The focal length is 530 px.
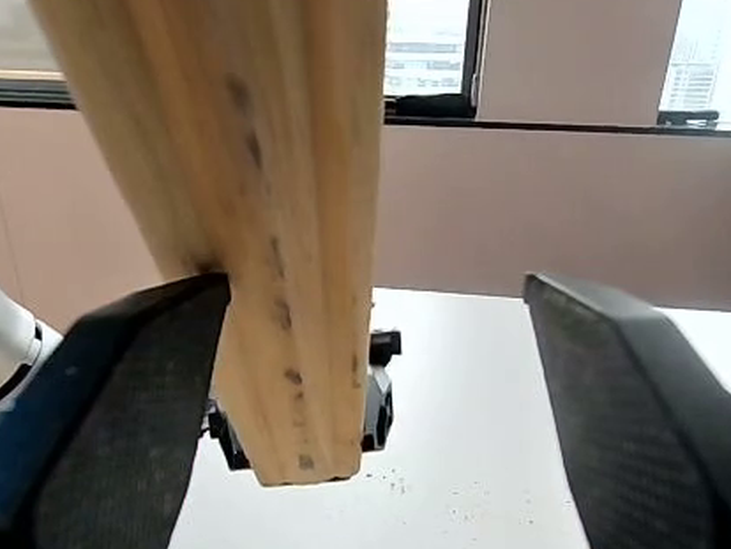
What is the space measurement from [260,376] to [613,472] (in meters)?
0.089

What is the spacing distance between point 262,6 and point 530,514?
0.545 metres

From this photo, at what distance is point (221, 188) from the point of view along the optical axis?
0.095 m

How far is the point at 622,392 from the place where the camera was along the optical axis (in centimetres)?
6.8

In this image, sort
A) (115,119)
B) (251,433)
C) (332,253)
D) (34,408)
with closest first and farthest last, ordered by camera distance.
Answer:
1. (34,408)
2. (115,119)
3. (332,253)
4. (251,433)

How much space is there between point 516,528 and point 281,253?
0.489 meters

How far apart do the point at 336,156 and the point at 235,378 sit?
69 mm

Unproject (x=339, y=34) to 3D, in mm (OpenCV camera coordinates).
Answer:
(-4, -36, 79)

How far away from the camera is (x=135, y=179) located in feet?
0.306

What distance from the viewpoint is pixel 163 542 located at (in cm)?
8.1

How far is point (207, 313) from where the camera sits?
9.5 centimetres

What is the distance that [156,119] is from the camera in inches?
3.36

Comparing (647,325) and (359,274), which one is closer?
(647,325)

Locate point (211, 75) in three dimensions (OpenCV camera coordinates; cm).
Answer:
(-2.3, -3.0, 8.1)

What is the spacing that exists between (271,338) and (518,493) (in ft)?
1.620

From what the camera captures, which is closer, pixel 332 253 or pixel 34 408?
pixel 34 408

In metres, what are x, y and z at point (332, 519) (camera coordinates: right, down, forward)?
(-0.030, 0.230, 0.514)

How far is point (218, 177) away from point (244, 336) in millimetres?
44

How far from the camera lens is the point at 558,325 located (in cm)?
8.8

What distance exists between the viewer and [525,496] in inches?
21.04

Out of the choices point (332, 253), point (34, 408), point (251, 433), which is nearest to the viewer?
point (34, 408)

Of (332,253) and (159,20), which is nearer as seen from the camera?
(159,20)

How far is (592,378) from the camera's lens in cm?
7.6
